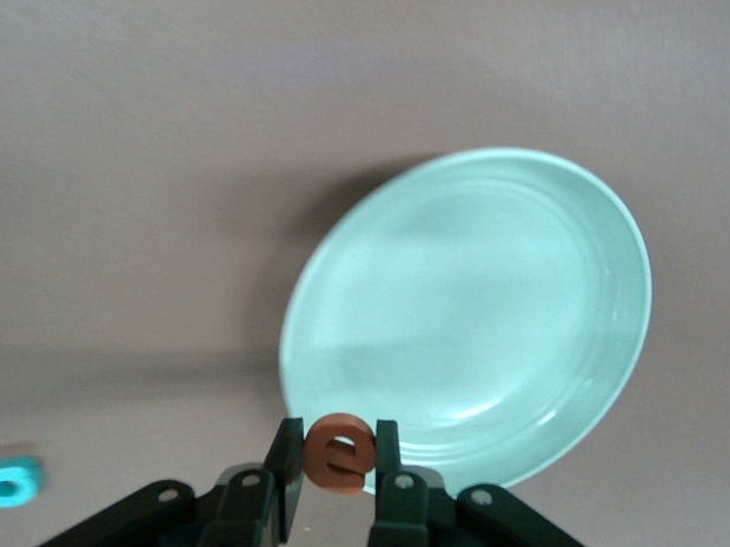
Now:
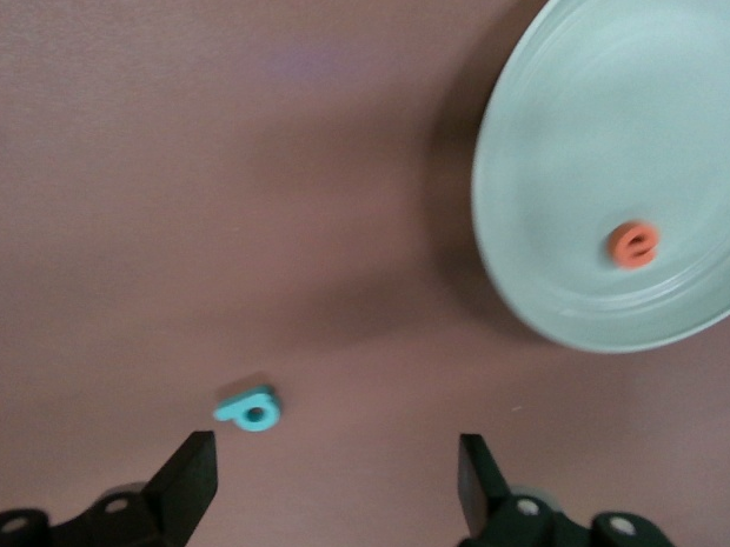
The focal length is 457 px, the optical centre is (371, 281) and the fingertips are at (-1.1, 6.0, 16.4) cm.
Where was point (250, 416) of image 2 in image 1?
[1, 489]
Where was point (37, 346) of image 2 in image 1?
out of view
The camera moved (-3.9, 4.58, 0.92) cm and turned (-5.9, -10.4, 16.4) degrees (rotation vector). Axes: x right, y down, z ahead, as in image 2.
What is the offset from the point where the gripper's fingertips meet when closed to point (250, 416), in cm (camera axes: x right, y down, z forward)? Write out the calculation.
In image 1: (1, 489)
Lens distortion: small
With the camera's turn undone = (1, 489) rotated by (5.9, 10.4, -16.4) degrees = (188, 487)
Parallax in y = 487 - 416 = 71 px
Pixels from centre = 487 - 281 = 206 px
Depth = (focal length · move down - pixels from centre · move ahead) / parallax = (457 · 4.58 - 206 · 0.92) / 71 = (2093.06 - 189.52) / 71 = 1903.54 / 71 = 26.8 cm
Right of the camera = (x - centre x) · depth / focal length = (250 - 371) · 26.8 / 457 = -7.1 cm
Down from the camera = (y - centre y) · depth / focal length = (416 - 281) · 26.8 / 457 = 7.9 cm
Offset = (right, down, depth) - fingertips = (-7.1, 7.9, 26.8) - (-1.1, 6.0, 16.4) = (-6.0, 1.9, 10.4) cm
Between the fingers? no
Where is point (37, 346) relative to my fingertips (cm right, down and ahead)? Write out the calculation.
In image 1: out of view, so can't triangulate
Depth ≈ 23.0 cm
Right of the camera ≈ -17.1 cm
Down from the camera ≈ 3.3 cm
Offset = (right, down, depth) - fingertips = (-17.1, 3.3, 23.0) - (-1.1, 6.0, 16.4) = (-16.0, -2.7, 6.6) cm
Between the fingers? no
